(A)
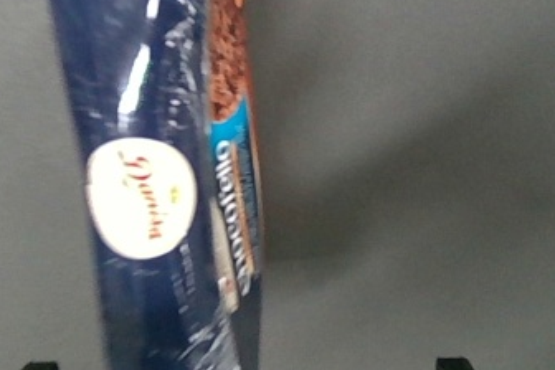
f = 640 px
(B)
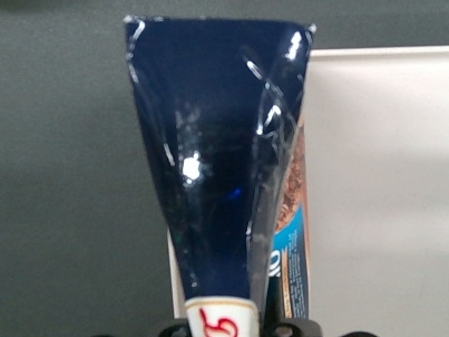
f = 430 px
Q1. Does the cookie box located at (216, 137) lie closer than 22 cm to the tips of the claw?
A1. yes

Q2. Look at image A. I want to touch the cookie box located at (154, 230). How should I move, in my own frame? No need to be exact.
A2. Using the gripper's own axes, the move from the fingertips to the cookie box located at (154, 230) is 2 cm to the left, 4 cm up and 2 cm back.

